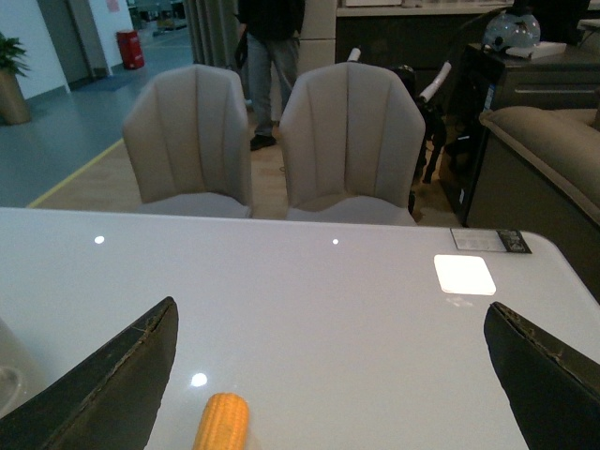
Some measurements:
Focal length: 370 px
[request] Give the horizontal offset in the image from the fingertips to the corn. I need it in mm.
[reply] 86 mm left
[request] How far should the end effector advance along its axis to be level with the corn in mm?
[reply] 148 mm
[request] Q: Based on the wrist camera image, which vertical direction must the end effector shift to point directly at the corn?
[reply] Down
